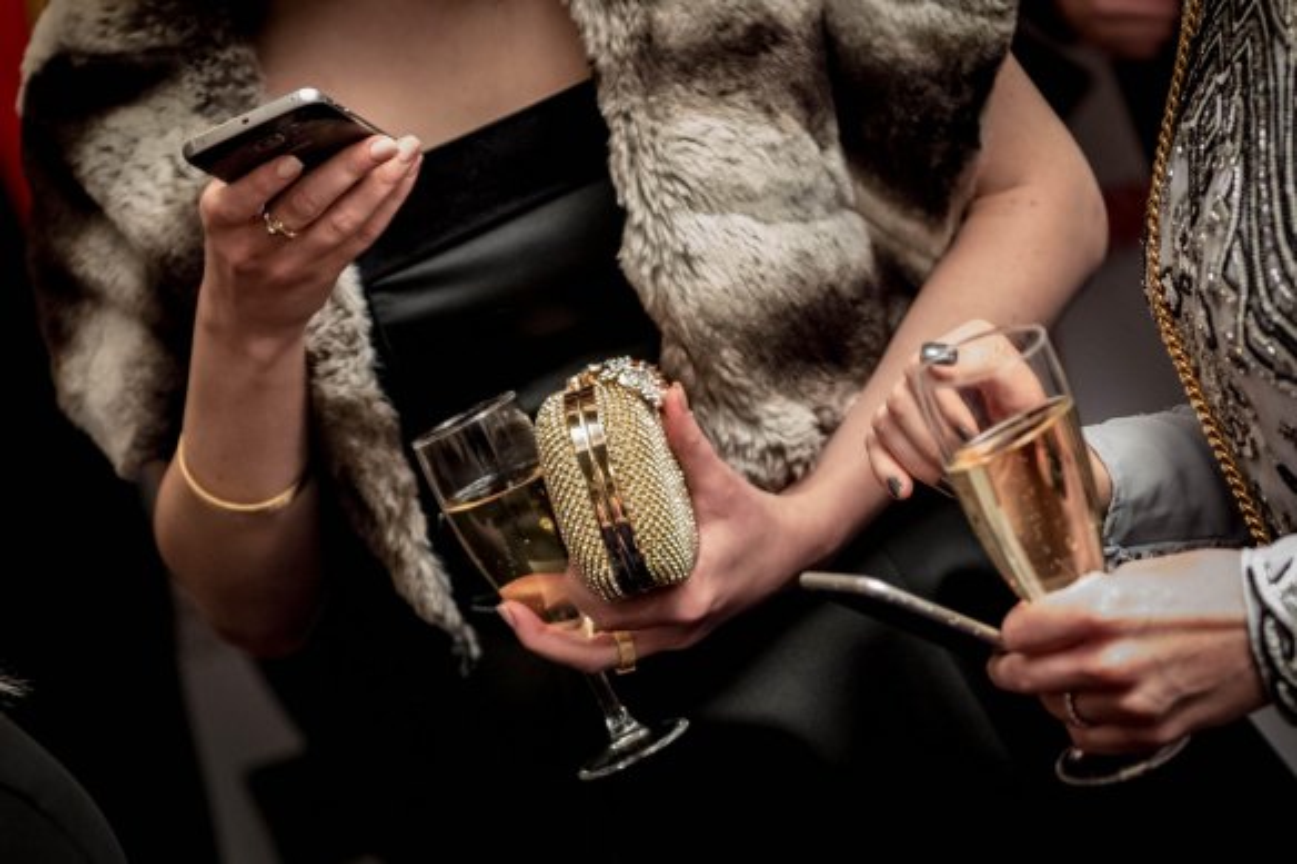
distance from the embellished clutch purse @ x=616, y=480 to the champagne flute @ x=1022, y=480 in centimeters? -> 18.8 cm
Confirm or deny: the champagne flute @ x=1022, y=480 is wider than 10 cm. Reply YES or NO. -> NO
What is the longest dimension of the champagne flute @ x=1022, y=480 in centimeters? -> 18.3 cm
